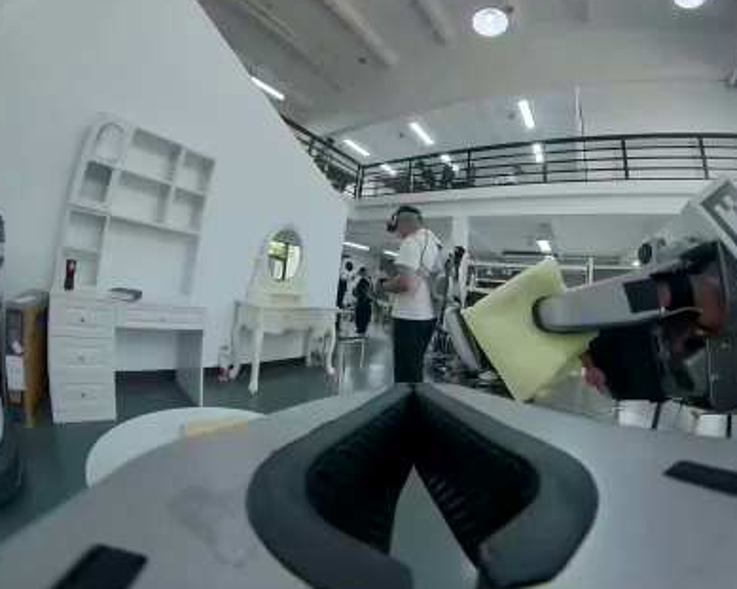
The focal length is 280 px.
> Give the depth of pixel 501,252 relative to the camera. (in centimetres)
655.6 centimetres.
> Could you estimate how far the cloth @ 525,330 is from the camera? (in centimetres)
17.5 centimetres.
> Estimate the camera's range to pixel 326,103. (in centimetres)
656.1 centimetres.
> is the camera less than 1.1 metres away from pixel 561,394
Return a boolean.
False
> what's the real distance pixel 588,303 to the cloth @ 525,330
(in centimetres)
4.4 centimetres.
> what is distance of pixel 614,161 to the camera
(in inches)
125.8 inches.
